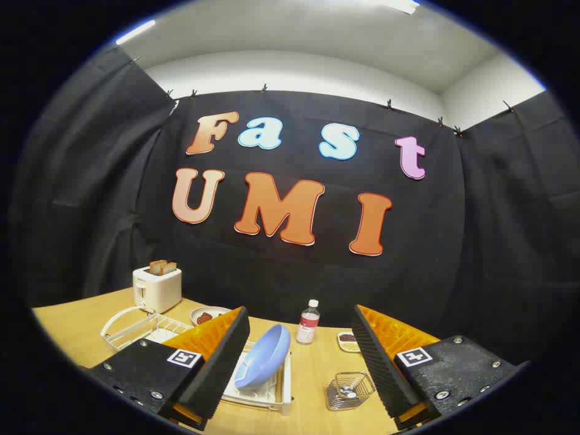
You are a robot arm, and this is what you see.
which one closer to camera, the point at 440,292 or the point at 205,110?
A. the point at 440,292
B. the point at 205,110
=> A
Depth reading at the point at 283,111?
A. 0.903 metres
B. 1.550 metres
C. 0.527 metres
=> A
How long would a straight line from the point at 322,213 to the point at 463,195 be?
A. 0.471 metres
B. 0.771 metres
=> B
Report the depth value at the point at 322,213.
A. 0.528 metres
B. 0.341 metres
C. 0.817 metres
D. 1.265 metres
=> C
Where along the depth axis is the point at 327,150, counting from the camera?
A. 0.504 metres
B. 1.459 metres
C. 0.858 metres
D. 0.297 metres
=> C
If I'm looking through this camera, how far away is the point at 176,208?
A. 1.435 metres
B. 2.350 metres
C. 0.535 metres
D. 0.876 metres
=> D
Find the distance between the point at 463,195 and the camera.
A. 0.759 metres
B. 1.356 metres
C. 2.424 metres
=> A
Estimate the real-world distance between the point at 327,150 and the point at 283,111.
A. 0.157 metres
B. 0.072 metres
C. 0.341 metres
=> C
